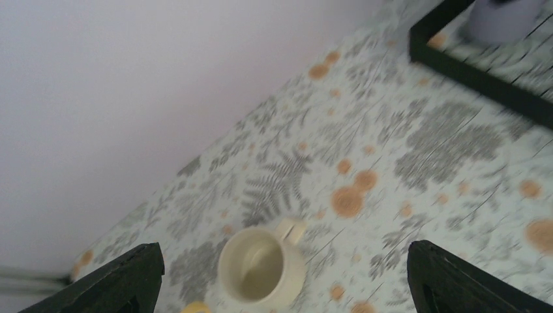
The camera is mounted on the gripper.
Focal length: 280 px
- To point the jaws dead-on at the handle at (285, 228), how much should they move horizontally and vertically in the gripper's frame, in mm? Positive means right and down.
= +5, +158
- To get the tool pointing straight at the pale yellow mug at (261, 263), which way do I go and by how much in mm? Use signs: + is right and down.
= -28, +239
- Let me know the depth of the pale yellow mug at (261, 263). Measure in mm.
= 403
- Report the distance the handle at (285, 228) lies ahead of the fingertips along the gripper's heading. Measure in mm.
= 207
